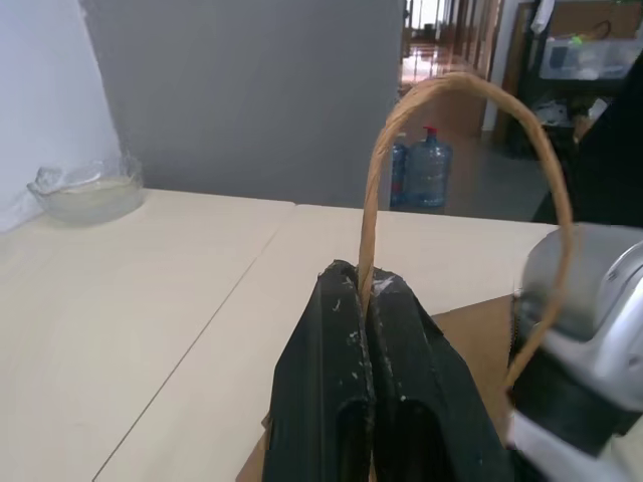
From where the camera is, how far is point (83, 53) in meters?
0.650

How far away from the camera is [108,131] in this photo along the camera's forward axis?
72.1 cm

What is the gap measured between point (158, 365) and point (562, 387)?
1.010ft

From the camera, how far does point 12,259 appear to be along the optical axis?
50.5 cm

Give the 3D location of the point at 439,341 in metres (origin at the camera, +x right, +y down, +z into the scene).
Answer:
(0.020, 0.017, 0.067)

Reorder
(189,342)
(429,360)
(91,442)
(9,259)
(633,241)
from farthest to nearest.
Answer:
(9,259)
(189,342)
(91,442)
(633,241)
(429,360)

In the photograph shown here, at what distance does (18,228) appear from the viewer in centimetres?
57.9

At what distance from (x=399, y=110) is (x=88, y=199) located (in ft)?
1.962

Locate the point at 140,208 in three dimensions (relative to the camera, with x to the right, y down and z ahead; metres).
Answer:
(-0.289, -0.056, 0.629)

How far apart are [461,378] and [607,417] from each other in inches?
6.02

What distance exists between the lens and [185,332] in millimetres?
380

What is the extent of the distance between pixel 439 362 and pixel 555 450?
0.155m

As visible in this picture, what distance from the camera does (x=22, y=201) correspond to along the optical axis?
589 mm

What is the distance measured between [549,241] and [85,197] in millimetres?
587

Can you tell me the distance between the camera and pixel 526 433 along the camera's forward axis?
0.178 meters

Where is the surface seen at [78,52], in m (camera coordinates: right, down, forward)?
(-0.399, -0.315, 0.642)

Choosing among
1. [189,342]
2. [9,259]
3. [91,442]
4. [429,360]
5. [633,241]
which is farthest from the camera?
[9,259]

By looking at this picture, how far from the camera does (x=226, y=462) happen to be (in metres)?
0.268

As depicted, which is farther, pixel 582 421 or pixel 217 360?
pixel 217 360

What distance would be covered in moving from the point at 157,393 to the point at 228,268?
0.589 feet

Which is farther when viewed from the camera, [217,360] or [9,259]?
[9,259]

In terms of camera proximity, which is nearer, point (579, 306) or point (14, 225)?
point (579, 306)

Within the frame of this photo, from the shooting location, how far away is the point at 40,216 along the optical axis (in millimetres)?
610
